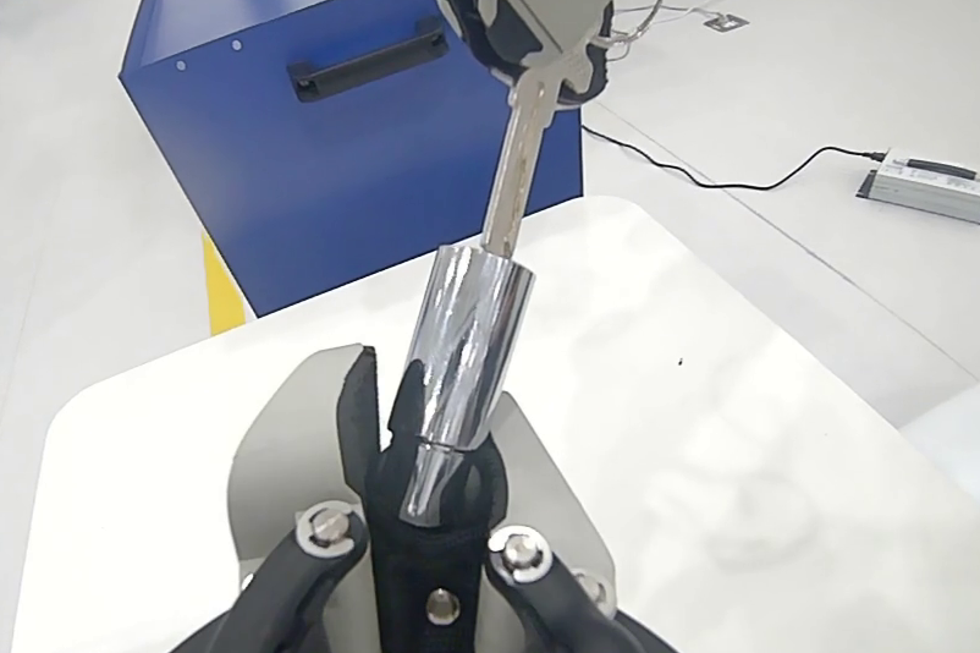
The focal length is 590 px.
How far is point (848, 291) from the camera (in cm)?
122.5
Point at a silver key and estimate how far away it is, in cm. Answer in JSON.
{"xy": [522, 158], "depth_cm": 11.4}
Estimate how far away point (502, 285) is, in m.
0.113
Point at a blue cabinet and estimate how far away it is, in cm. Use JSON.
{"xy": [340, 55], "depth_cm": 50.4}
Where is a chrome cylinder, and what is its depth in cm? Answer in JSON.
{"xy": [458, 360], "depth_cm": 11.3}
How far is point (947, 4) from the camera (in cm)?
191.1
